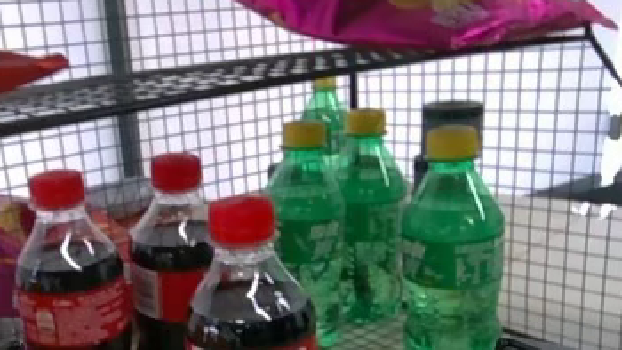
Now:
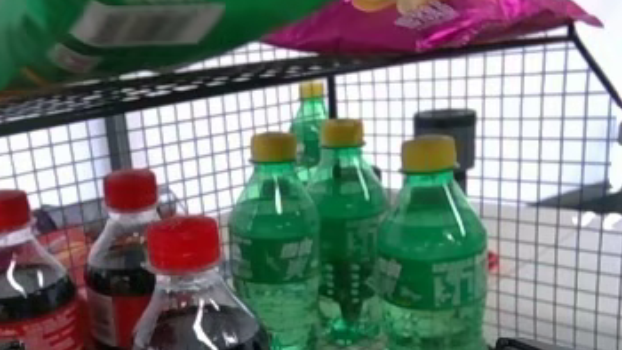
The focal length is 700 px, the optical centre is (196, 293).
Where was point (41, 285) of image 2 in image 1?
[93, 259]
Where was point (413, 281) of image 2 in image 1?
[435, 262]
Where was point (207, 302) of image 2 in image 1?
[261, 275]
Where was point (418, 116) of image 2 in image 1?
[425, 107]
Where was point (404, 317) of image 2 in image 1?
[426, 295]
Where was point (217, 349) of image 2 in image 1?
[270, 317]
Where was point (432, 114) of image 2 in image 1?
[437, 106]
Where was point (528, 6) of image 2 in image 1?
[552, 8]
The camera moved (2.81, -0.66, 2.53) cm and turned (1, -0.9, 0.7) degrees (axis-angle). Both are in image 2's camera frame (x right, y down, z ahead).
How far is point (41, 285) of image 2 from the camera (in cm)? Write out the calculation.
In image 1: (93, 259)
Lens distortion: small
Corrected for the turn = (93, 259) rotated by (-1, 0.9, -0.7) degrees = (104, 272)
Disparity in x = 104 − 41 = 63 px
Pixels from centre = 104 − 196 = -92 px
Depth = (focal length × move right − pixels from centre × move ahead) / disparity = (700 × 2.81 − (-92) × 2.53) / 63 = (1967 − (-232.76)) / 63 = 2199.76 / 63 = 34.9 cm
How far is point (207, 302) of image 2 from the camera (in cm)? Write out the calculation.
In image 1: (261, 275)
Lens distortion: small
Corrected for the turn = (261, 275) rotated by (-1, 0.9, -0.7) degrees = (272, 286)
Disparity in x = 272 − 207 = 65 px
Pixels from centre = 272 − 196 = 76 px
Depth = (focal length × move right − pixels from centre × move ahead) / disparity = (700 × 2.81 − 76 × 2.53) / 65 = (1967 − 192.28) / 65 = 1774.72 / 65 = 27.3 cm
